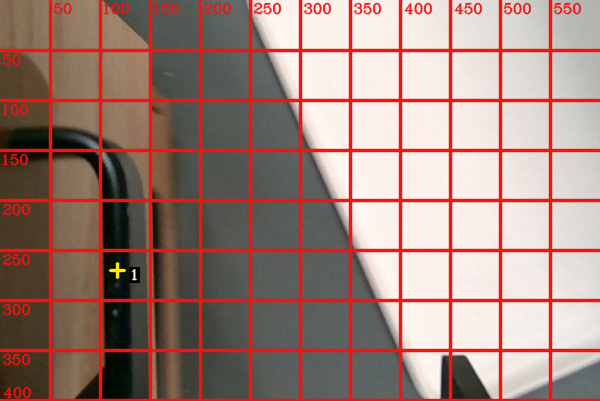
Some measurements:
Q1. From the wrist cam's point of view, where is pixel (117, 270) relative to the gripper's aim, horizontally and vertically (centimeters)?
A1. Left 3.9 centimeters, up 3.7 centimeters

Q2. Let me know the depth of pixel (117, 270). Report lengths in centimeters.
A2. Around 12.4 centimeters

